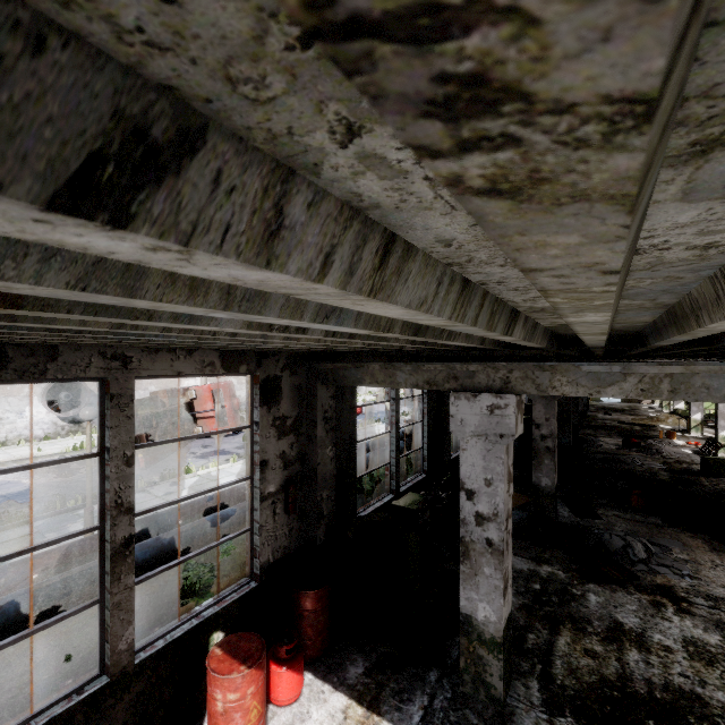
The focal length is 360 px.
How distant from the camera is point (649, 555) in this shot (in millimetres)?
7953

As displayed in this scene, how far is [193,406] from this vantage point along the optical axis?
20.5 m

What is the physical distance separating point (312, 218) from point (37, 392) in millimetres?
26175

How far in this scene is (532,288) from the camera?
1.62m

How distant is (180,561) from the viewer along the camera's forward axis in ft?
14.9

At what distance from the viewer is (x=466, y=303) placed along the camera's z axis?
4.93ft

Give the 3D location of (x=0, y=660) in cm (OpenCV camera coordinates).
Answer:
(-475, 391, 475)

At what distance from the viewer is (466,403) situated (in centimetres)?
475

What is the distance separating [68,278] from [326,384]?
5.40 m

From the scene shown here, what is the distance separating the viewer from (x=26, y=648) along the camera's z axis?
5.61 m

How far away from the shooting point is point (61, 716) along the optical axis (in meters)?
3.45

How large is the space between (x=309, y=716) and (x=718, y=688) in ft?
17.7

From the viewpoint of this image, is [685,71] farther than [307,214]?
No

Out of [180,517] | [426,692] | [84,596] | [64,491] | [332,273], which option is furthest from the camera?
[64,491]

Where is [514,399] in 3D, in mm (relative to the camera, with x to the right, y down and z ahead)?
(1857, 449, 4418)

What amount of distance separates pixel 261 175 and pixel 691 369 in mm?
4480

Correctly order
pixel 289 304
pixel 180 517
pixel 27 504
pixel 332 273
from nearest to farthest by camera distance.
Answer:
pixel 332 273, pixel 289 304, pixel 180 517, pixel 27 504

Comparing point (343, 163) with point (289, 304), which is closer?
point (343, 163)

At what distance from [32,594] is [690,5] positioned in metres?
7.49

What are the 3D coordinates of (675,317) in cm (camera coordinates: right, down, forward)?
(185, -26, 215)

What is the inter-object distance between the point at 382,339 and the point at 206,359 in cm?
276

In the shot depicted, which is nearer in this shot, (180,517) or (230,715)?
(230,715)

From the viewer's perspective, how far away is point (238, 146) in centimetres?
53
